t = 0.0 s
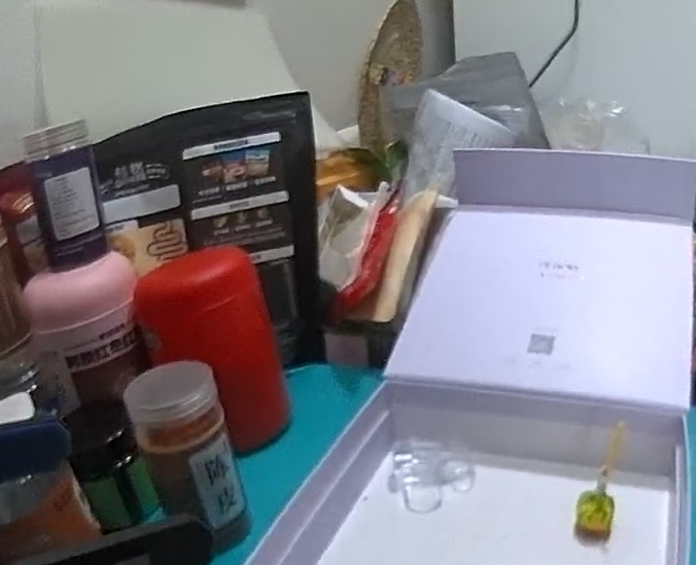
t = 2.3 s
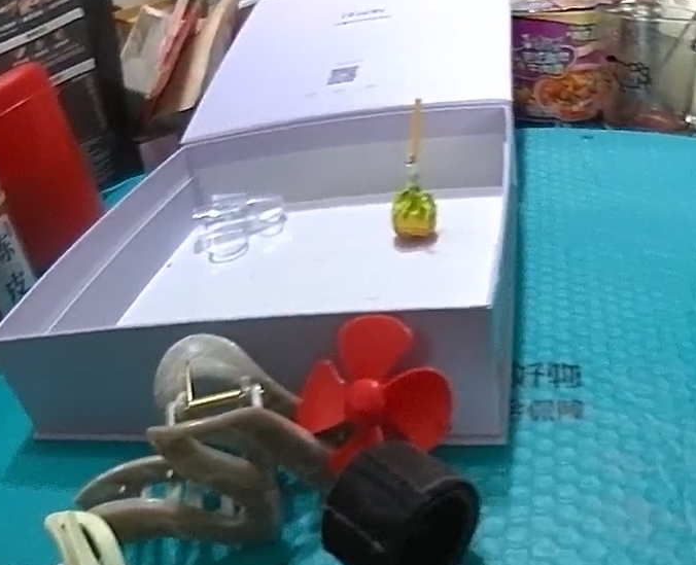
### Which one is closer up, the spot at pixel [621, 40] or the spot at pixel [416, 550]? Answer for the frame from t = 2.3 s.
The spot at pixel [416, 550] is closer to the camera.

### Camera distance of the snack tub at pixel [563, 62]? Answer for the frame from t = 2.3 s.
The snack tub at pixel [563, 62] sits about 49.5 cm away.

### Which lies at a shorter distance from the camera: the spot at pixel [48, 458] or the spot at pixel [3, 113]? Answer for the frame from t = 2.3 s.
Pretty sure it's the spot at pixel [48, 458].

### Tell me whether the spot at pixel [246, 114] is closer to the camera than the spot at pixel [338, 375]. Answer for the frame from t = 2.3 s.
No.

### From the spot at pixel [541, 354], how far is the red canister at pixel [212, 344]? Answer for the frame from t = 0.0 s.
About 24.2 cm, straight-line.

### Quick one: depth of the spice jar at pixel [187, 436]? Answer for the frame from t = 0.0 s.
Roughly 36.3 cm from the viewpoint.

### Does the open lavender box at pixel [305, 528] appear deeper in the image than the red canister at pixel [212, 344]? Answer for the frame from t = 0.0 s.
No.

